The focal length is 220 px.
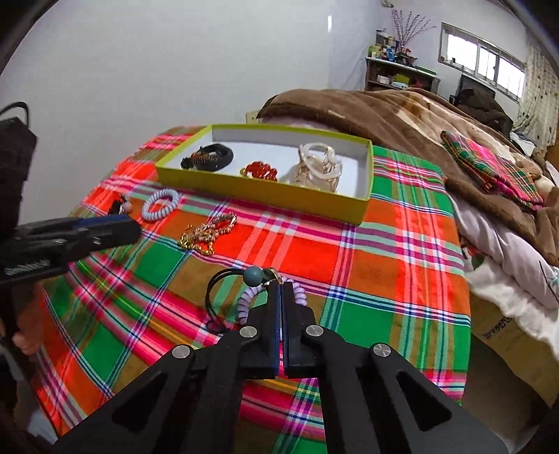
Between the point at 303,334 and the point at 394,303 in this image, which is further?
the point at 394,303

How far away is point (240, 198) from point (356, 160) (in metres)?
0.181

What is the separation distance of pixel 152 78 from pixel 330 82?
1.339 metres

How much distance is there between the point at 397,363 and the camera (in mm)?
56

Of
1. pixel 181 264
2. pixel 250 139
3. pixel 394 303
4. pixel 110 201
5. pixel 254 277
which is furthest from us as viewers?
pixel 250 139

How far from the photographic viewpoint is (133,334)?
0.137 m

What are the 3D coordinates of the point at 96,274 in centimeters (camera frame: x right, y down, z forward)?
(-20.7, 4.5, 17.8)

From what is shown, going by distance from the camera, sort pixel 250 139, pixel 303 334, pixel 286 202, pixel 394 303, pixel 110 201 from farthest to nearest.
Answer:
1. pixel 250 139
2. pixel 110 201
3. pixel 286 202
4. pixel 394 303
5. pixel 303 334

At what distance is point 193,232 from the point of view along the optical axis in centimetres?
21.1

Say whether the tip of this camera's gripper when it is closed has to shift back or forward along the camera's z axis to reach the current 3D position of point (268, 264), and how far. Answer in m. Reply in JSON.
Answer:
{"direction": "forward", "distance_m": 0.054}

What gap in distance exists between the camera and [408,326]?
0.443ft

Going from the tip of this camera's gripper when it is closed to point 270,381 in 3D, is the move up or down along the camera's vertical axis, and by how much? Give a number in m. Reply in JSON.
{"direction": "down", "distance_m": 0.061}

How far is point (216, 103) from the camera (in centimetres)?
91.0

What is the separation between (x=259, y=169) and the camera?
232 millimetres

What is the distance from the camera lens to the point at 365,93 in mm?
543

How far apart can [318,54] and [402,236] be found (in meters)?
1.597

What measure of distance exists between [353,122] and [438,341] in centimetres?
42.2

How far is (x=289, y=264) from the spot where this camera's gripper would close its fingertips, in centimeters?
5.4

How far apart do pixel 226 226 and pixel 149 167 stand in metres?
0.234

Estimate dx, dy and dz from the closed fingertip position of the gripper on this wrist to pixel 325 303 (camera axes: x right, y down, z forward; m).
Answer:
(0.035, 0.016, 0.027)

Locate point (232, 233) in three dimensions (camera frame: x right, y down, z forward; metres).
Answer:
(-0.044, -0.002, 0.208)

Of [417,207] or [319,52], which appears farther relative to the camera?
[319,52]

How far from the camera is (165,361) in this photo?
5.8 cm

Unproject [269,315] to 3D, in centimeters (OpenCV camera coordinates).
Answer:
(-0.3, 3.6, 9.1)

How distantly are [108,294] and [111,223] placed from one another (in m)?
0.097

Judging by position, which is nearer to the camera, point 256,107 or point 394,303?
point 394,303

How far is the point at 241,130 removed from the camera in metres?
0.335
